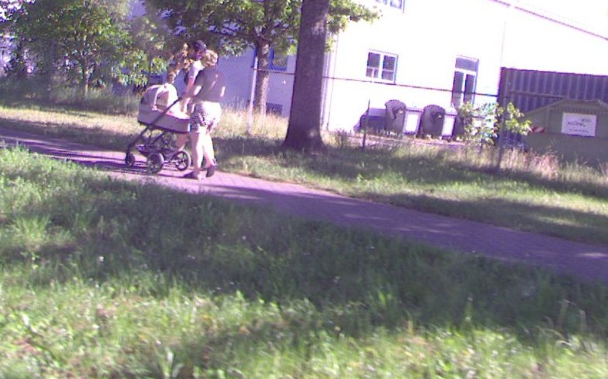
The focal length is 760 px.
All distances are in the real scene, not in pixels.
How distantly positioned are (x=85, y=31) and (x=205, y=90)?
15.7 m

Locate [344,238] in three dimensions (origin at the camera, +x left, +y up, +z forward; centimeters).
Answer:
(-36, -41, 684)

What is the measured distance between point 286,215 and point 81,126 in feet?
28.9

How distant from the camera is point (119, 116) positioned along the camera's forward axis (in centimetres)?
1904

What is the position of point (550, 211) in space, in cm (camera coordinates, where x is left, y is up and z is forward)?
(-325, -27, 1016)

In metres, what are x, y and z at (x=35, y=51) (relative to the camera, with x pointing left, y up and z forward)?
(8.24, 4.07, 23.00)

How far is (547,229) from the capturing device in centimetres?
890

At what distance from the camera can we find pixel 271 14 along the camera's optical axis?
2058 centimetres

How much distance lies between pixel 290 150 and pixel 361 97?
16098 mm

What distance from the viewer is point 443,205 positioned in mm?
9620

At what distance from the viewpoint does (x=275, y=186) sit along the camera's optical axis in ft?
33.2

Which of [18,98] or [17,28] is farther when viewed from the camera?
[17,28]

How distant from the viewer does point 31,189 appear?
7583 millimetres

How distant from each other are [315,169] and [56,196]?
5.15 m

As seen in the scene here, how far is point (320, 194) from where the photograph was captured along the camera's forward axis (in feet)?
32.3

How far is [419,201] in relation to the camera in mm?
9703

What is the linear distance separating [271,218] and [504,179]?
7.54 m

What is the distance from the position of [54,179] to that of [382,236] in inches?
142

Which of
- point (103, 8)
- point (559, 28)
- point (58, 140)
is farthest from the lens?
point (559, 28)

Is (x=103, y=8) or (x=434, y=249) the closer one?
(x=434, y=249)

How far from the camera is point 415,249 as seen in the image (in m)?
6.64

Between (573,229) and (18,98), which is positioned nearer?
(573,229)

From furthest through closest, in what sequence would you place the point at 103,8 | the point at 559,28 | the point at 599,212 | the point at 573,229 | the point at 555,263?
the point at 559,28
the point at 103,8
the point at 599,212
the point at 573,229
the point at 555,263
